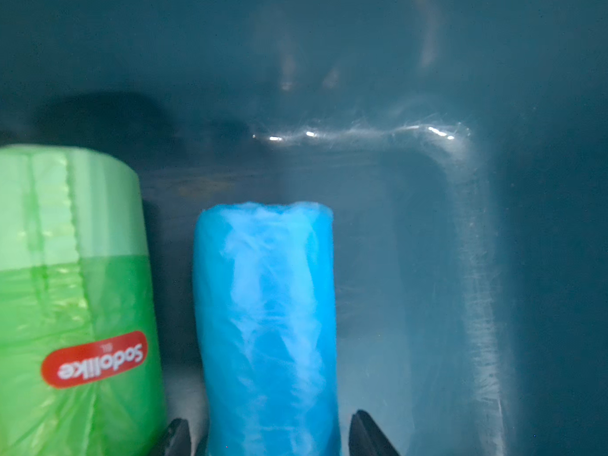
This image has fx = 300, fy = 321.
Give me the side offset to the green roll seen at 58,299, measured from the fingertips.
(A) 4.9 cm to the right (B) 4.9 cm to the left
B
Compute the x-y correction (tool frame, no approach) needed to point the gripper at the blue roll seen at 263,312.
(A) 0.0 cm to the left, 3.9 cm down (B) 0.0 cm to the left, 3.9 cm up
B
